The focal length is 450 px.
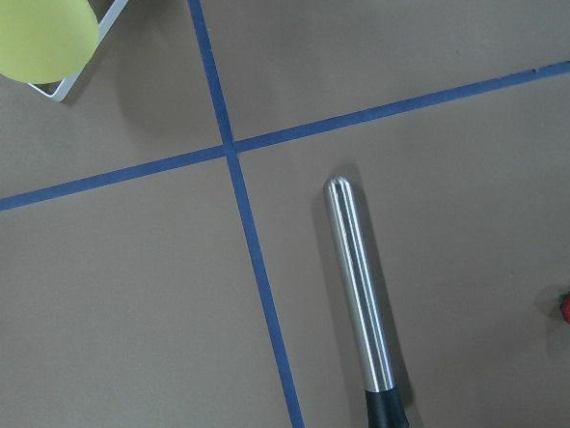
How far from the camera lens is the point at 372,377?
1.168 feet

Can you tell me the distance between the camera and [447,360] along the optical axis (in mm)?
374

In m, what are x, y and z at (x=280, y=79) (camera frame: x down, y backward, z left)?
(-0.112, -0.378, 0.004)

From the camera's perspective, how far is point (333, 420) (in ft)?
1.220

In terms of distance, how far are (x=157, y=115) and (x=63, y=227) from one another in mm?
122

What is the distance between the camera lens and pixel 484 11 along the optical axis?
0.381m

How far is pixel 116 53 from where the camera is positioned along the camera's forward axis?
0.376m

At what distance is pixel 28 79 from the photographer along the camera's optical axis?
0.948ft

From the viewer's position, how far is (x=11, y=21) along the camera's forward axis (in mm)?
251

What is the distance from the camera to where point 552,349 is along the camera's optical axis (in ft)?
1.232

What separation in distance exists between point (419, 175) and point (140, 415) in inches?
12.10

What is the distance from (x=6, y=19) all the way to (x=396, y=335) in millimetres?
348

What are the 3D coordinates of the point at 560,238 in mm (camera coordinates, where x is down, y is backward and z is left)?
(20, -378, -233)

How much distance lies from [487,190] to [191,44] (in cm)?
27.7

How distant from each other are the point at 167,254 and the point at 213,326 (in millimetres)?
71

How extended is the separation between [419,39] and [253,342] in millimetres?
290

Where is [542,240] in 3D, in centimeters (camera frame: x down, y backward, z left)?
(2.2, -37.7, -21.7)

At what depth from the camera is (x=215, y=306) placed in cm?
37.3
